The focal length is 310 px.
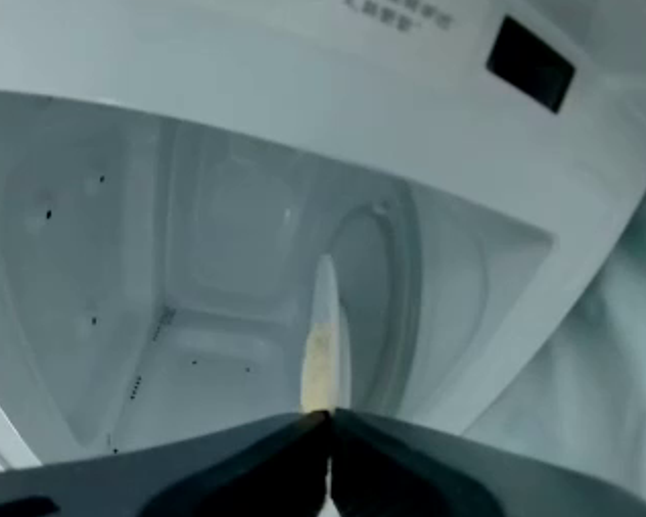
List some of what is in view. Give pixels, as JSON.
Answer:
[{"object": "plate", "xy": [321, 325]}]

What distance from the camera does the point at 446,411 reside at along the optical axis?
116mm

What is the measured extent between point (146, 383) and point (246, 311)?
0.471ft

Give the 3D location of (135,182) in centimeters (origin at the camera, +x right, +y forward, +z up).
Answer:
(-16.2, 24.2, 6.5)

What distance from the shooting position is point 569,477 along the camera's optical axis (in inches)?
1.96

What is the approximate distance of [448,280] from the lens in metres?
0.115

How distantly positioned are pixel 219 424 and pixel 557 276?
0.304 m

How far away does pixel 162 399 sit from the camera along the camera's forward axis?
264 millimetres

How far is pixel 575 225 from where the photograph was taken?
69 millimetres

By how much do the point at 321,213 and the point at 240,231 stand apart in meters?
0.094

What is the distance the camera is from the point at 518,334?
0.093 m

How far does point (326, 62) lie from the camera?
4.7cm

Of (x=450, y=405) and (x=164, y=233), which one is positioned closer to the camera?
(x=450, y=405)

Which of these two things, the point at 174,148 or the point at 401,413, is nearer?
the point at 401,413

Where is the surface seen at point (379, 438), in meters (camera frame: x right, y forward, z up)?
(0.016, 0.082, -0.052)

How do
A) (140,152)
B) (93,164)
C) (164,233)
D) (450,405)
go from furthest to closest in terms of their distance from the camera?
1. (164,233)
2. (140,152)
3. (93,164)
4. (450,405)

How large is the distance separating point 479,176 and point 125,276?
11.86 inches

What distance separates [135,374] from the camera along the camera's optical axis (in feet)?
0.867
